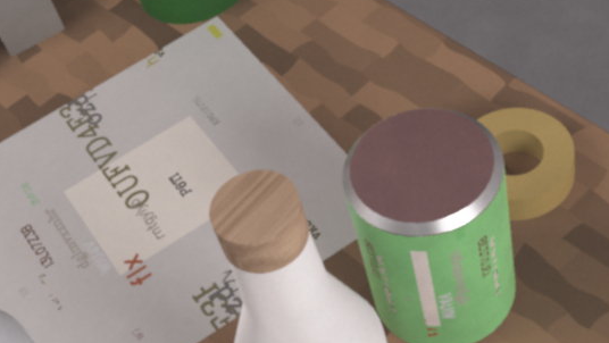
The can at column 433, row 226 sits 51.4 cm from the camera.
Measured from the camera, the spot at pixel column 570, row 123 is 67.3 cm away.
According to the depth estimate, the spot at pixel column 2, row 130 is 75.7 cm from the camera.
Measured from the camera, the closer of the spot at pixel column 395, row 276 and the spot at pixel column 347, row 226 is the spot at pixel column 395, row 276.
